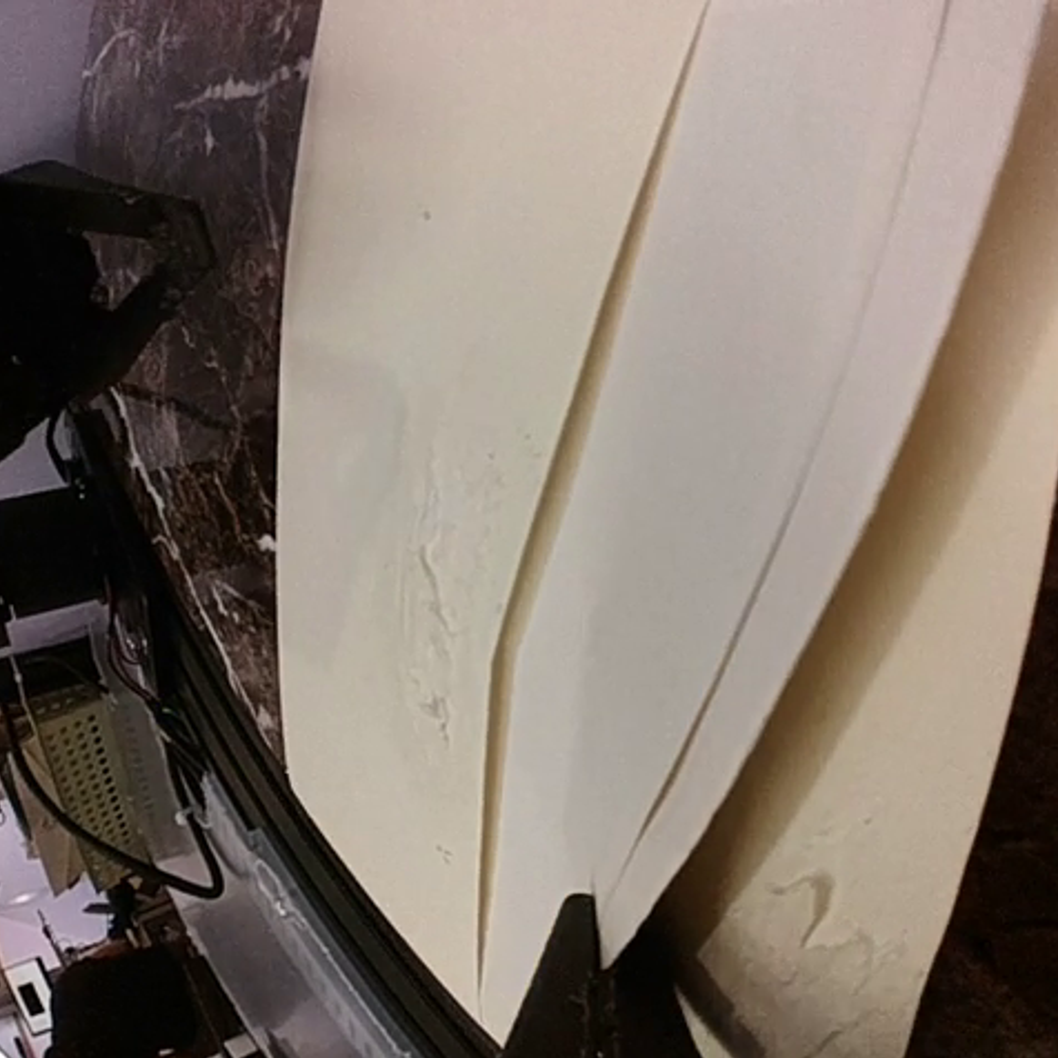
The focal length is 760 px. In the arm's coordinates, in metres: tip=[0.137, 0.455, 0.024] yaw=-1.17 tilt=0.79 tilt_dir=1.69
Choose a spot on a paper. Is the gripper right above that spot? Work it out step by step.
Paper: at (803, 94)
Spot straight below the gripper: (651, 886)
Gap right in the picture ≈ 0.019 m
Gap up in the picture ≈ 0.098 m
Picture right, in the arm's axes = (cos(yaw), sin(yaw)) = (cos(-1.17), sin(-1.17)) = (0.390, -0.921)
Picture up, in the arm's axes = (-sin(yaw), cos(yaw)) = (0.921, 0.390)
Move = gap right · picture right + gap up · picture up = 0.019 · (0.390, -0.921) + 0.098 · (0.921, 0.390) = (0.098, 0.021) m
Target = tip + move = (0.137, 0.455) + (0.098, 0.021) = (0.235, 0.476) m
Length of the move = √(0.098² + 0.021²) = 0.100 m
Lined up (within 0.02 m)? 0.100 ≥ 0.02, so no
